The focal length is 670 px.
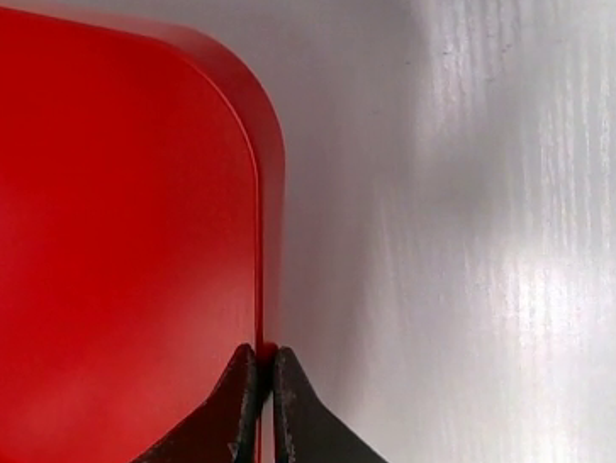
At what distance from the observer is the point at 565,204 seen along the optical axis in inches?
6.79

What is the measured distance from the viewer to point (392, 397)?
212mm

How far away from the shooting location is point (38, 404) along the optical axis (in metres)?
0.217

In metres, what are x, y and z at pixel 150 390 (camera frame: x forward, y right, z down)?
(0.192, -0.047, 0.047)

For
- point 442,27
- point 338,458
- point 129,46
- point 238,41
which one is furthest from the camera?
point 238,41

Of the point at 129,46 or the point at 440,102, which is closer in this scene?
the point at 129,46

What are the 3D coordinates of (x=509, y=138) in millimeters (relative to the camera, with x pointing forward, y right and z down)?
(173, 51, -23)

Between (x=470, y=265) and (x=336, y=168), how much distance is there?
4.7cm

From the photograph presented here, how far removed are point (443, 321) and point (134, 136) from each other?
4.01 inches

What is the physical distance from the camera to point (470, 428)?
0.670 ft

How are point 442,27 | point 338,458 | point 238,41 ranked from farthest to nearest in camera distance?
point 238,41 > point 442,27 > point 338,458

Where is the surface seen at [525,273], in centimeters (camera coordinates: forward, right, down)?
(18.2, 5.9, 1.2)

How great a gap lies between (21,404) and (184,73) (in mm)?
139

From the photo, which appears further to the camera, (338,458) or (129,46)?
(129,46)

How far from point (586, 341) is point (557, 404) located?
2.2 cm

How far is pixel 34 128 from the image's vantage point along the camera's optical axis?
0.557 ft

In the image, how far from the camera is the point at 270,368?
13.6cm

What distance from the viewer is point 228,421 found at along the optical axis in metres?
0.099

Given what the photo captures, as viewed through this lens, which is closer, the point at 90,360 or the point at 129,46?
the point at 129,46

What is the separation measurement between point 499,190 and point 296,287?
0.070m

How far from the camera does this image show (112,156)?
0.538 ft

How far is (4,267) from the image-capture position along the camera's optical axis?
0.196m
